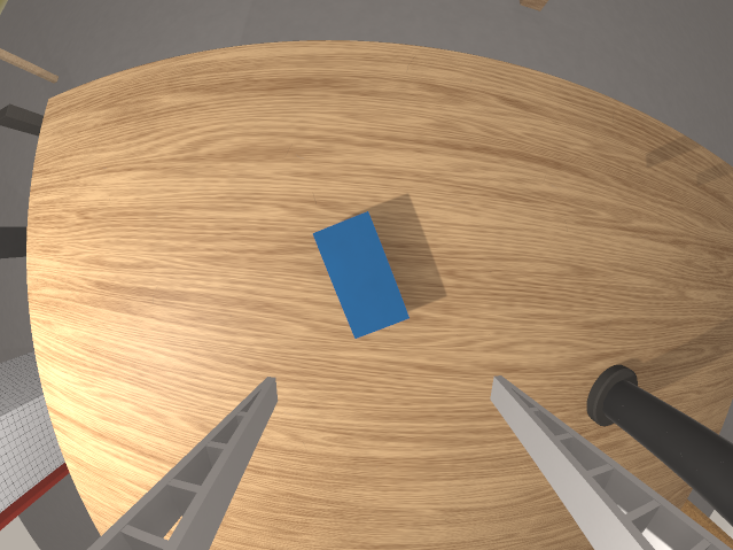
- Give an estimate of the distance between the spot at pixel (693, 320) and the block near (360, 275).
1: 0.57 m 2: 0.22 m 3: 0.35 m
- 1
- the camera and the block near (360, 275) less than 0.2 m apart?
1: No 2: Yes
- 1
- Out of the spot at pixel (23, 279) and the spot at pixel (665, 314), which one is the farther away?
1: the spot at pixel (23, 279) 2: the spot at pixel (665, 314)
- 1
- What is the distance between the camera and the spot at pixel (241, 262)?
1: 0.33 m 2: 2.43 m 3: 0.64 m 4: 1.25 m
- 1
